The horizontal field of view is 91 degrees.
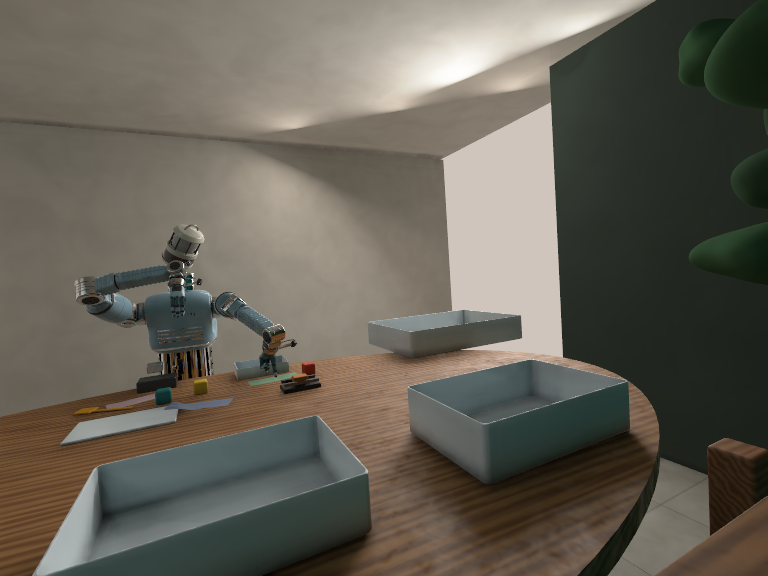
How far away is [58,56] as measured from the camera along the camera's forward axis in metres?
2.325

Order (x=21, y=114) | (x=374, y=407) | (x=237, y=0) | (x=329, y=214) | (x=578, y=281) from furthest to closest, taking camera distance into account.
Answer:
(x=329, y=214) > (x=21, y=114) > (x=578, y=281) > (x=237, y=0) > (x=374, y=407)

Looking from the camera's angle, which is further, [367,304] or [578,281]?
[367,304]

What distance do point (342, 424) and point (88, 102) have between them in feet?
11.108

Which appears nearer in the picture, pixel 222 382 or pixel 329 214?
pixel 222 382

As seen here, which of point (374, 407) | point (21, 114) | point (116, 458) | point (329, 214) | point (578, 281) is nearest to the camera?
point (116, 458)

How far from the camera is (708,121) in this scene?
6.019ft

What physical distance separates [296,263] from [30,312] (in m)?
2.297

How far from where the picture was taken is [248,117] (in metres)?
3.369

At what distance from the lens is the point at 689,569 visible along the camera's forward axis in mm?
296

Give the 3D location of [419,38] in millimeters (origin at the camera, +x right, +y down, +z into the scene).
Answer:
(225, -1580, 2385)

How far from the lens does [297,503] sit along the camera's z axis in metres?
0.552

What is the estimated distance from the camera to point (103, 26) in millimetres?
2087

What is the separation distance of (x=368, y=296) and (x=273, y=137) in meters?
2.022

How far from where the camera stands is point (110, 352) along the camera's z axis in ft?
11.249

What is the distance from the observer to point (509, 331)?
205.0 cm

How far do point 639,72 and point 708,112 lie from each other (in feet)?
1.512

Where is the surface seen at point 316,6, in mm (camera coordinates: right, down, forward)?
(-366, -1527, 2042)

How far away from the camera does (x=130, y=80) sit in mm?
2645

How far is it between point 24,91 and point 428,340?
3.363 m

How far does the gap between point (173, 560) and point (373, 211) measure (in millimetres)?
4285

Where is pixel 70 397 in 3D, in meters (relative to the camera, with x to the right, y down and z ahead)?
(-2.751, 0.961, 3.305)

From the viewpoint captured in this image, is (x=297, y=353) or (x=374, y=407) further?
(x=297, y=353)
